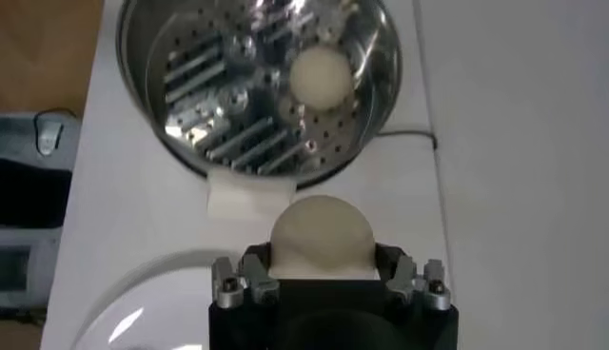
I want to know how far the spot at pixel (322,271) is from the spot at pixel (518,298).
A: 71.3 centimeters B: 104.0 centimeters C: 48.8 centimeters
-> C
If you stretched a string from the spot at pixel (194,268) straight to the spot at pixel (390,258), how long would it be?
A: 23.1 centimeters B: 32.4 centimeters C: 63.6 centimeters D: 45.4 centimeters
-> B
How much distance separates the camera from the spot at pixel (159,276)?
A: 121.9 centimeters B: 41.9 centimeters C: 71.5 centimeters D: 24.6 centimeters
-> B
Range to the spot at pixel (390,258)?
A: 19.8 centimeters B: 13.8 centimeters
-> A
How far away does the spot at pixel (384,31) sit from the point where this was shot?
A: 149.5 centimeters B: 17.1 centimeters C: 35.2 centimeters D: 72.6 centimeters
-> C
What's the difference between how far the spot at pixel (518,298) is and how far the spot at pixel (194,268) is from the camera?
A: 9.2 centimeters B: 13.1 centimeters C: 18.5 centimeters
-> A
